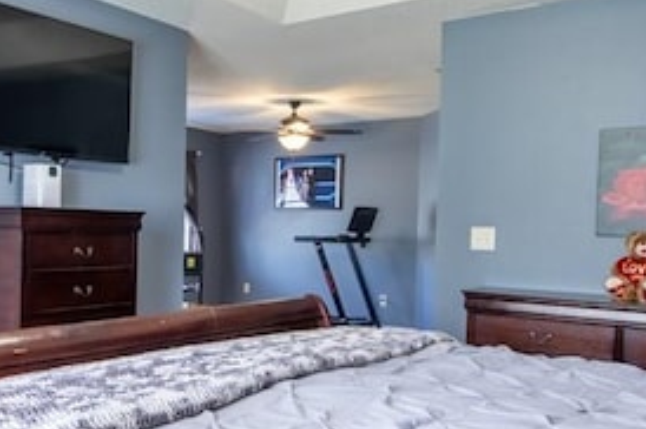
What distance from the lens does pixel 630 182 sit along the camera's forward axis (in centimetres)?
393

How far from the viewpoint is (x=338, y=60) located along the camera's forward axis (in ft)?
17.7

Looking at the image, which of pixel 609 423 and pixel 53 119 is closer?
pixel 609 423

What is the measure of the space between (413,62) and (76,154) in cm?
280

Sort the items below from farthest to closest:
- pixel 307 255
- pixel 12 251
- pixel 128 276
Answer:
1. pixel 307 255
2. pixel 128 276
3. pixel 12 251

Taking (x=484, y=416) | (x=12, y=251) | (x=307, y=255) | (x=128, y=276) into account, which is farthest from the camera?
(x=307, y=255)

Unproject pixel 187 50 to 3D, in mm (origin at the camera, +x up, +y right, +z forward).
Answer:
(1098, -933, 4751)

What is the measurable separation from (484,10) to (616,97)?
842 mm

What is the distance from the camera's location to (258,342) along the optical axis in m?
2.04

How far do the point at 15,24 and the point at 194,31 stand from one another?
4.58ft

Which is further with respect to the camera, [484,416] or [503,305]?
[503,305]

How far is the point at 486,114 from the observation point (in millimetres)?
4308

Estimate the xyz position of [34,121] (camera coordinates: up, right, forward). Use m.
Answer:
(0.48, -1.47, 3.44)

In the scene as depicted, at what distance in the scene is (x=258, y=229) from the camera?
8.77m

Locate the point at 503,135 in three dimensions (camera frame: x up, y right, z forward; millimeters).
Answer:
(434, 977, 4265)

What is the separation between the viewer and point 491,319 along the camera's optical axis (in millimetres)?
3896

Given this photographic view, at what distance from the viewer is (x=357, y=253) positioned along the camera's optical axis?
8272mm

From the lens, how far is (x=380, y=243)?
8.19 m

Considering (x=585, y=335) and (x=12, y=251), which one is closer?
(x=12, y=251)

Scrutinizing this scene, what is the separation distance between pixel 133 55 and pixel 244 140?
15.7ft

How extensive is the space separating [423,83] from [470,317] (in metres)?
2.83

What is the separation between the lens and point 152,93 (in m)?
4.29

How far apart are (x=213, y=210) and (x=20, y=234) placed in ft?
19.6
